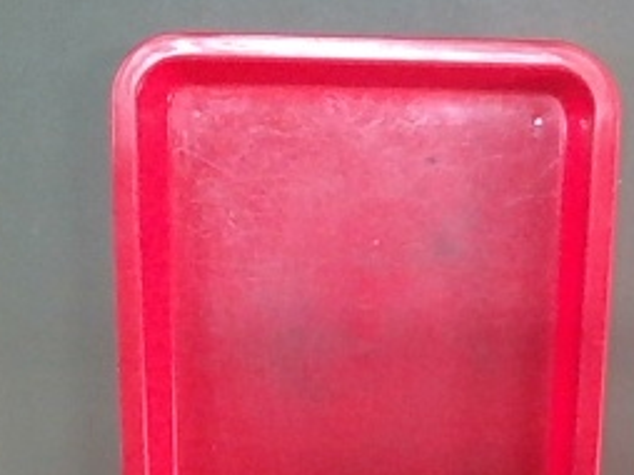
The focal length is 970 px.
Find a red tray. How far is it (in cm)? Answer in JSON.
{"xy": [365, 223], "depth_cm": 53.8}
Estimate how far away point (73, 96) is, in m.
0.53
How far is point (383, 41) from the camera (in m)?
0.50
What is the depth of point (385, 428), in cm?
56.0
